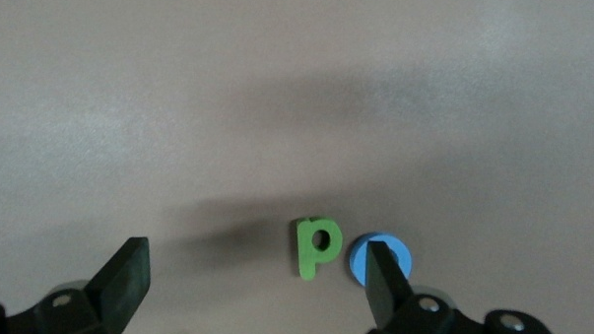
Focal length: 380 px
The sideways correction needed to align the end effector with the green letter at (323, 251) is 3.3 cm right.
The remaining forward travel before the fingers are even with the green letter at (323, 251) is 4.4 cm.
